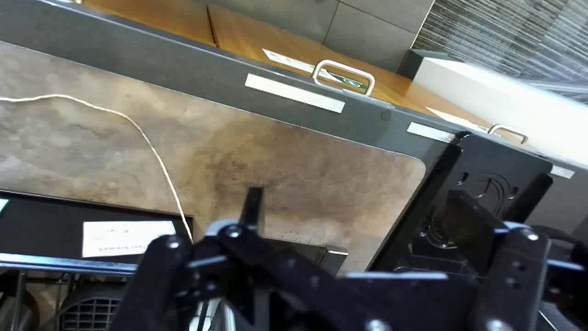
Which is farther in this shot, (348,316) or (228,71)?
(228,71)

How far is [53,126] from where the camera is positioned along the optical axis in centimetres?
34.9

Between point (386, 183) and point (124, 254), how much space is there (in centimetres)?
34.5

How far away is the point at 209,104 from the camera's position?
37.3 cm

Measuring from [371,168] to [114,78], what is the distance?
0.327 m

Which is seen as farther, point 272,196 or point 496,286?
point 272,196

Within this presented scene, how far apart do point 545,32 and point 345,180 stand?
0.911 metres

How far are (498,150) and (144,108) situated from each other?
47.3 cm

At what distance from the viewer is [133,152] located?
38.2 cm

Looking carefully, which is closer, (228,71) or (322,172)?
(228,71)

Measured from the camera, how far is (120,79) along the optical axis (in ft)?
1.125

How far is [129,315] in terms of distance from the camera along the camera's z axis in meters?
0.079

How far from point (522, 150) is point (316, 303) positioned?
54.1 cm

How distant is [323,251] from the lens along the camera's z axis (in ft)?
1.714

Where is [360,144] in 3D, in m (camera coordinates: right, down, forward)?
(0.087, -0.029, 0.443)

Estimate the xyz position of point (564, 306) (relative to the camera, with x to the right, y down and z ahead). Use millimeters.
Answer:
(92, 48, 115)

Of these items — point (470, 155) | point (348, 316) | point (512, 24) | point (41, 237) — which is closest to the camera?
point (348, 316)

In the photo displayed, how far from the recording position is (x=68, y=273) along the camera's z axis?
1.056 ft

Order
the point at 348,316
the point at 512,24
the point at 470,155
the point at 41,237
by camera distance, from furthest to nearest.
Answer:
the point at 512,24
the point at 470,155
the point at 41,237
the point at 348,316

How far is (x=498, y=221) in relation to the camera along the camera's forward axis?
0.127m

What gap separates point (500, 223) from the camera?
0.127 metres

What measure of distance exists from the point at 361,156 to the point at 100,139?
0.314 m

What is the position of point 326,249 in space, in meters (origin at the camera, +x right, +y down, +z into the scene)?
(0.049, 0.129, 0.520)
